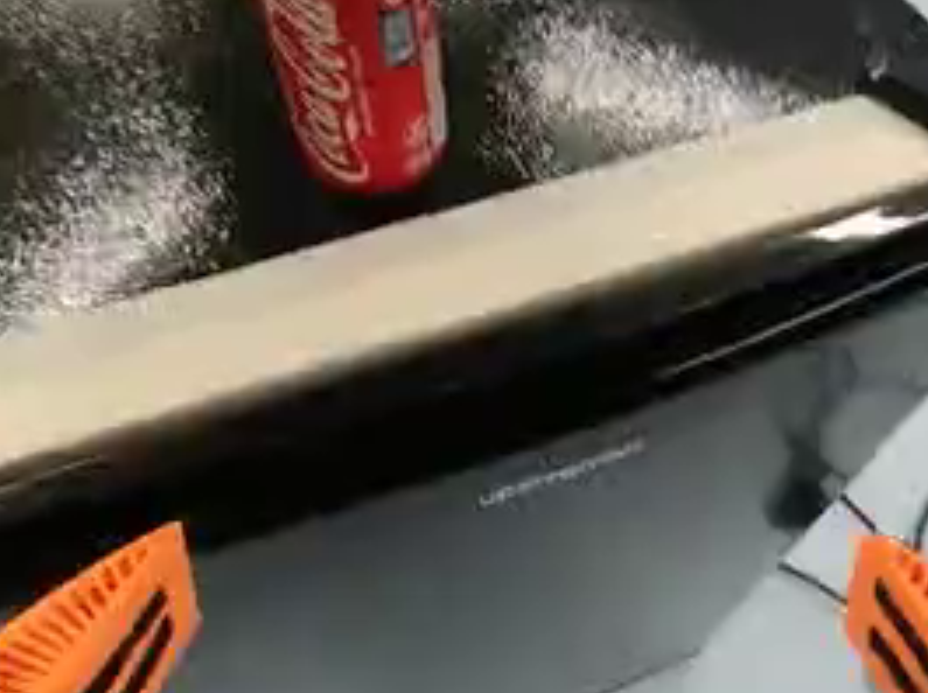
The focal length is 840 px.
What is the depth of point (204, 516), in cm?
28.7
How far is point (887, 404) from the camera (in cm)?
44.0
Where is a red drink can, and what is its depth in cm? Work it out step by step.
Location: (355, 43)
Opposite edges: (265, 26), (436, 10)
Apparent span = √((436 − 265)² + (26 − 10)²) = 172 px
Real span ≈ 5.5 cm
Distance = focal length × real span / apparent span = 840 × 5.5 / 172 = 26.9 cm
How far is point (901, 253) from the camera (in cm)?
33.2
